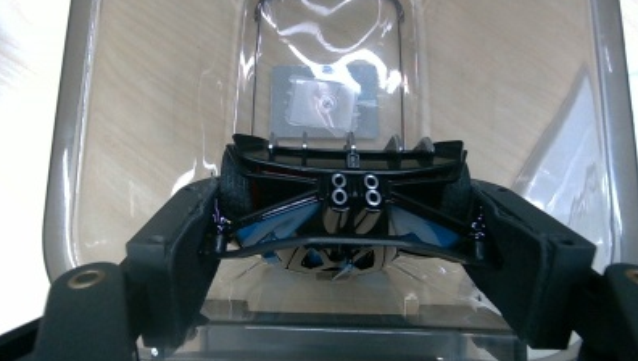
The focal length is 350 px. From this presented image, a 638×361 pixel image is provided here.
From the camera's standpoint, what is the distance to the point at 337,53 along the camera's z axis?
9.49 inches

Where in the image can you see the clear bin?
(63, 145)

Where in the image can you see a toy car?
[345,205]

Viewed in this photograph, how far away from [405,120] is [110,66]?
0.208 metres

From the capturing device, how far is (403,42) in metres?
0.243

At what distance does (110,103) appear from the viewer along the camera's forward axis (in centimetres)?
23.6

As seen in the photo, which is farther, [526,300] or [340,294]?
[340,294]

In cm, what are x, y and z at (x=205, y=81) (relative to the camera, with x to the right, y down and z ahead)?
(-7.9, -6.9, 23.9)

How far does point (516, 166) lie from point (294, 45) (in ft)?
0.555

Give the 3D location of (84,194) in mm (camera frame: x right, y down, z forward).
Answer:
(-155, 9, 227)

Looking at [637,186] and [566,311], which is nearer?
[566,311]

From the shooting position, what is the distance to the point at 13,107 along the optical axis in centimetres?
23.7

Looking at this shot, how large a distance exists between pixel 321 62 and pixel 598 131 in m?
0.186

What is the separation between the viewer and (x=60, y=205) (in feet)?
0.739

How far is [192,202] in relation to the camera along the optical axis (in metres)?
0.083

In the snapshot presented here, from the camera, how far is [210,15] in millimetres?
247

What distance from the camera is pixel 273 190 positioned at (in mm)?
93

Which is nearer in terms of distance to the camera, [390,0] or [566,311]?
[566,311]

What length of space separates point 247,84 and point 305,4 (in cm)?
7.2
